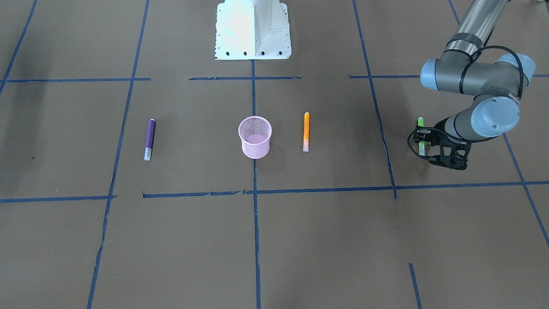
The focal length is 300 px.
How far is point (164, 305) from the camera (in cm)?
71.3
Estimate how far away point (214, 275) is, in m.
0.75
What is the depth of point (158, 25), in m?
1.07
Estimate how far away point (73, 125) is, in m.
0.89
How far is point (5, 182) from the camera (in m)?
0.81
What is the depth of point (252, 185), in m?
0.84
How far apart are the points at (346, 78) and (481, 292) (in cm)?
72.3
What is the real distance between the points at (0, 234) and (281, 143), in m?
0.77
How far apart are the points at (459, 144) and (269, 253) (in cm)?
54.1
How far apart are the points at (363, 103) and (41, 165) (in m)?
0.98
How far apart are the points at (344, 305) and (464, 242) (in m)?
0.38
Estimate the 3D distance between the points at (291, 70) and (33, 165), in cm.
82.5
